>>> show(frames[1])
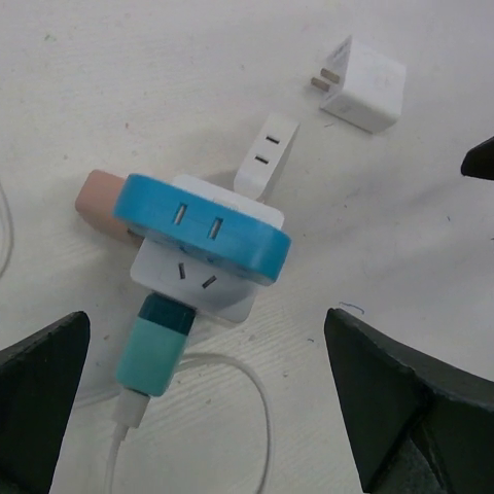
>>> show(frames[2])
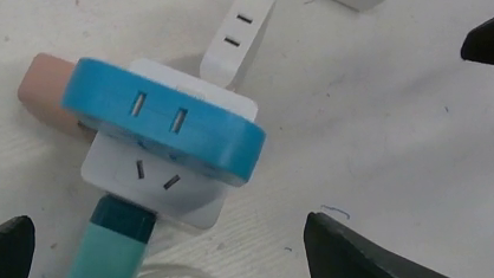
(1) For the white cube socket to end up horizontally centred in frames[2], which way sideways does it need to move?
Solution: right
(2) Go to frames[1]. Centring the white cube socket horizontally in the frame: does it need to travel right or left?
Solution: right
